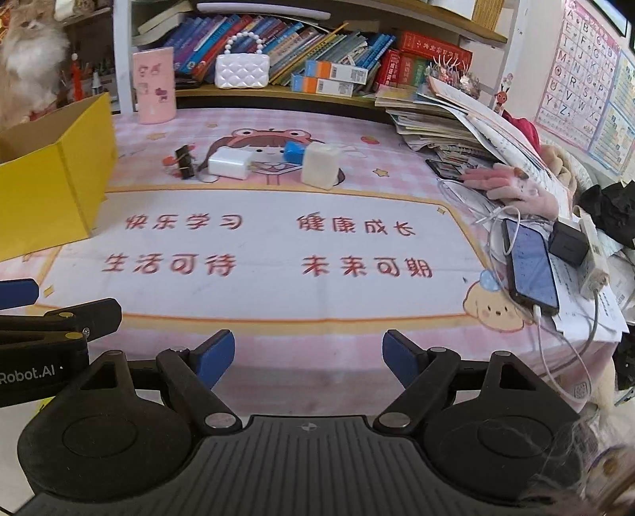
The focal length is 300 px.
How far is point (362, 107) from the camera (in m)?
0.643
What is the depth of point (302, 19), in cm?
52.4
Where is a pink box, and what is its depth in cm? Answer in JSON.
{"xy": [153, 67], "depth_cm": 42.2}
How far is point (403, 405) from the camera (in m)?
0.061
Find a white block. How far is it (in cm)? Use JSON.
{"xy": [320, 164], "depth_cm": 35.1}
